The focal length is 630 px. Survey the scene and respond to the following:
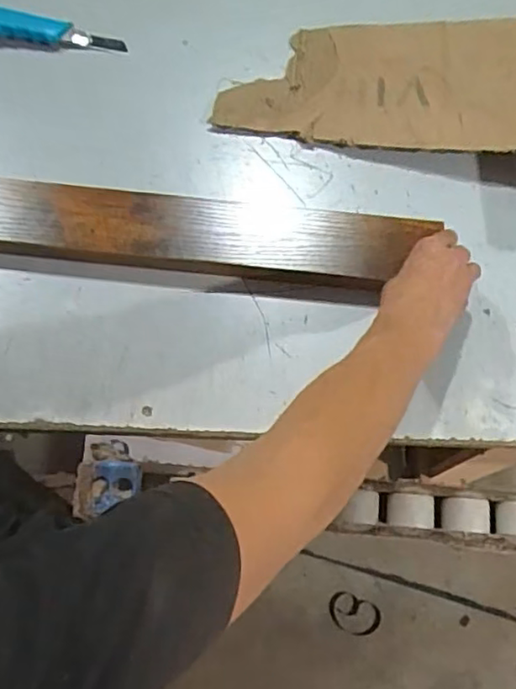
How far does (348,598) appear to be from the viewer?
1.291m

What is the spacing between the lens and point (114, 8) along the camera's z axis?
0.965 meters

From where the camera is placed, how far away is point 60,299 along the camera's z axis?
0.655 m

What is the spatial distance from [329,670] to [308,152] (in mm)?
1026

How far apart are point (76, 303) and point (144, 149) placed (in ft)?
0.658

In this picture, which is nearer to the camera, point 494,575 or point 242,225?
point 242,225

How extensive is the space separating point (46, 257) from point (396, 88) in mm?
426

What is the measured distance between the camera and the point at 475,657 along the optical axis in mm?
1240

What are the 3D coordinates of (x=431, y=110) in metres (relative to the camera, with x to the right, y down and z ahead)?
(0.192, -0.258, 0.700)

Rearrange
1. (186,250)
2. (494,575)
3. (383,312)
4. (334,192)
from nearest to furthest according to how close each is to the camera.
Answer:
(383,312) < (186,250) < (334,192) < (494,575)

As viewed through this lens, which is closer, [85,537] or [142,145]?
[85,537]

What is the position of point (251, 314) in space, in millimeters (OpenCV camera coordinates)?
(-6, -31, 645)

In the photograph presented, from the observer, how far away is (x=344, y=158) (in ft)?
2.335

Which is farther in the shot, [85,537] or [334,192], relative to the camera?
[334,192]

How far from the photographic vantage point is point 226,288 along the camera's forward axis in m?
0.659

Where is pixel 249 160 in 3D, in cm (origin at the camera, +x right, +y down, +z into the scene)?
(-1.0, -20.5, 71.4)

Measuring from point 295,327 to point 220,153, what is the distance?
0.733 feet

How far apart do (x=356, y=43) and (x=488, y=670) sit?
1.161m

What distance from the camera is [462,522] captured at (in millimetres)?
463

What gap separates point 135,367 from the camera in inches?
24.71

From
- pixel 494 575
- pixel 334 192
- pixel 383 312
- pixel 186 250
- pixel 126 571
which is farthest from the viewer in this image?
pixel 494 575

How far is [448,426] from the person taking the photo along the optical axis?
0.606 meters

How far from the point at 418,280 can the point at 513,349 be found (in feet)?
0.553
